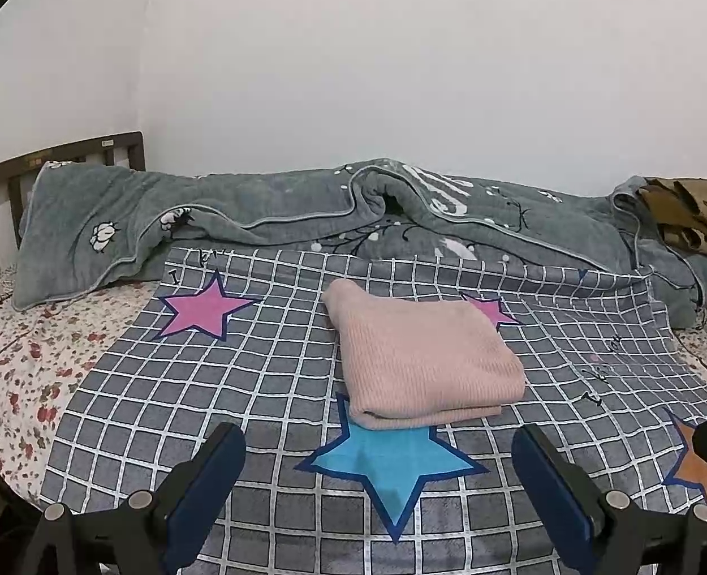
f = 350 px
I'd like to know which is nearer the camera: pixel x=210, y=307 or pixel x=151, y=194.
Answer: pixel x=210, y=307
Check whether the distance from the camera to pixel x=320, y=468 is below 20 cm. Reply YES or NO.
Answer: NO
In terms of distance from the camera, does pixel x=486, y=130 exceed pixel x=195, y=234? Reply YES or NO.
Answer: YES
Who's farther from the camera here, pixel x=110, y=194 or pixel x=478, y=102?
Answer: pixel x=478, y=102
